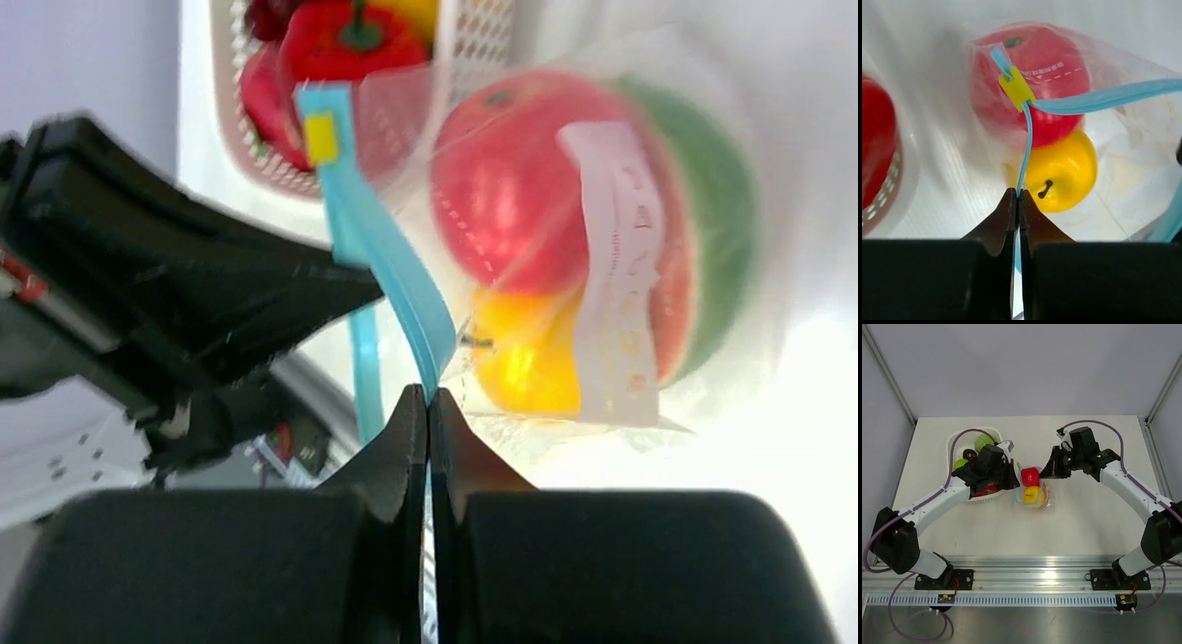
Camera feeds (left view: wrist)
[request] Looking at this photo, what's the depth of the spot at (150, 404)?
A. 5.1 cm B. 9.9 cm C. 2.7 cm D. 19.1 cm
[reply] D
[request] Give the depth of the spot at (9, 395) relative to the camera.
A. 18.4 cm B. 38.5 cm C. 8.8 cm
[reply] A
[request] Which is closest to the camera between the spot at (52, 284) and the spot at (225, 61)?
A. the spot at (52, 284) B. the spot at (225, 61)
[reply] A
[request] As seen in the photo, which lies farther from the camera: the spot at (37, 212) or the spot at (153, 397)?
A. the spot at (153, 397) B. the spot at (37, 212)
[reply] A
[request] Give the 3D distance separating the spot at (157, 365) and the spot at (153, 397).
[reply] 1.2 cm
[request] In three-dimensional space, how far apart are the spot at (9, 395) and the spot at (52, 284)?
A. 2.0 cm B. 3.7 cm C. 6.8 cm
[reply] C
